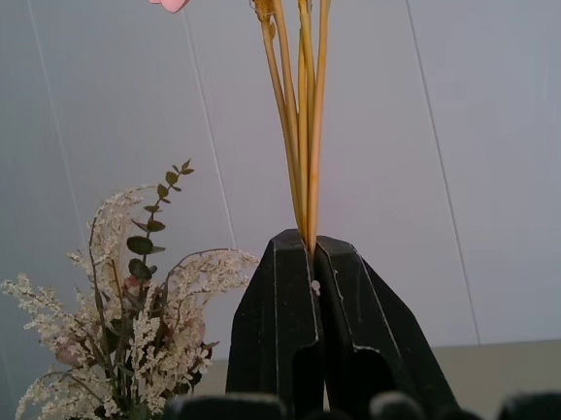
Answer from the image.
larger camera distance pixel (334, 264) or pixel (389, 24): pixel (389, 24)
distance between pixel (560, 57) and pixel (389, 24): 243 mm
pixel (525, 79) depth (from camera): 552 mm
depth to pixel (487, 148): 578 mm
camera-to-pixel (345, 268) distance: 75 mm
